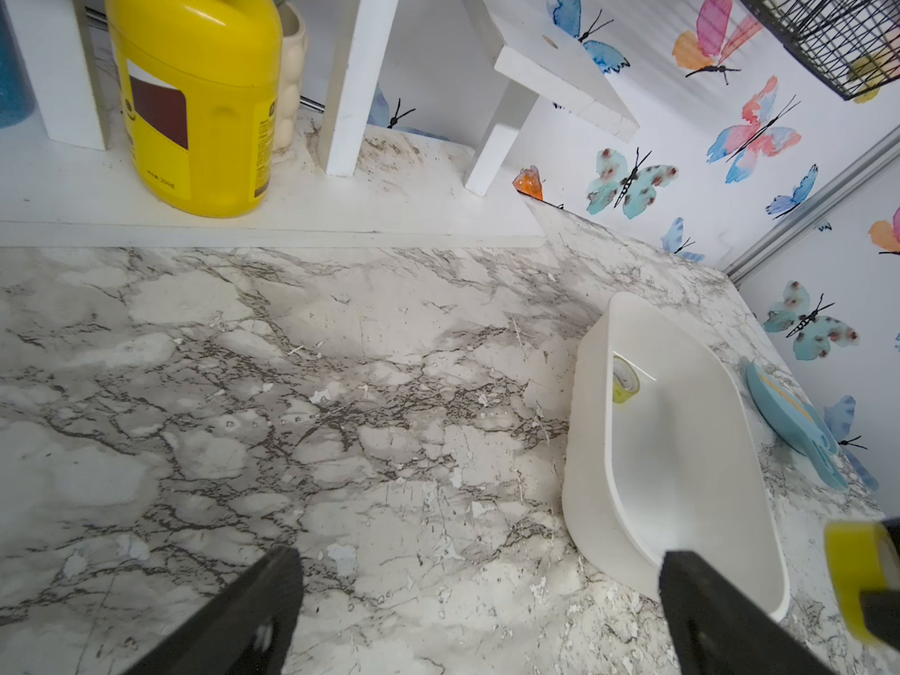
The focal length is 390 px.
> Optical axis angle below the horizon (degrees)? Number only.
46
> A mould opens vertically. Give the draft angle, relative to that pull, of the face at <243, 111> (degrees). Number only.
0
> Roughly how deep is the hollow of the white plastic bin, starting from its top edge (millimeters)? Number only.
61
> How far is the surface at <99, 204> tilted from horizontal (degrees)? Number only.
2
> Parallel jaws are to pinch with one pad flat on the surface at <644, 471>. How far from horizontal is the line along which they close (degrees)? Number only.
88
